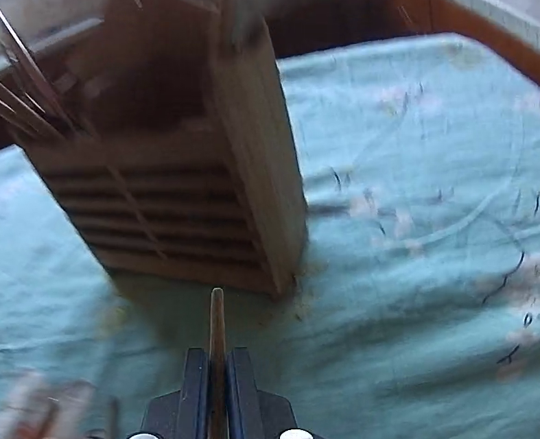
Checking: how far is point x=68, y=136 from my camera right now?
21.3 cm
Checking: how far is point x=112, y=70 from my camera right now?
23.3 cm
Checking: how far is point x=236, y=221 from my camera right now?
20.8 cm
Checking: how far is point x=114, y=361 from my camera right now?
23.1 cm
Checking: how far is point x=427, y=248 from my camera right now?
24.4 cm
Checking: how far is point x=518, y=186 from my camera right now?
26.5 cm
How long would a straight line from point x=236, y=221 to point x=427, y=248 be?
11.9 cm
What depth would a depth sensor at the camera report for point x=250, y=245?
21.7 cm
